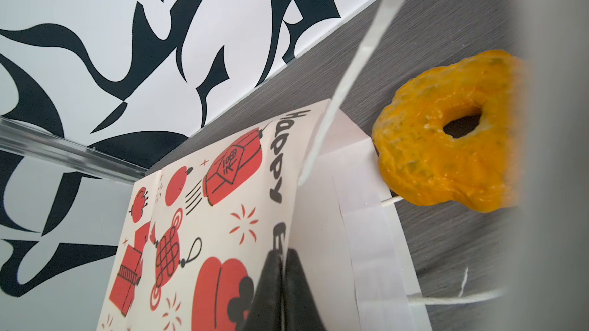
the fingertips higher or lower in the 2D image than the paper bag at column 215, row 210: Lower.
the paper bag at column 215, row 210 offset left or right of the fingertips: Left 3.7 cm.
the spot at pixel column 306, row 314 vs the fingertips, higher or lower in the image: Lower.
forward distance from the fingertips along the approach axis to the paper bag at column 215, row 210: 4.0 cm.
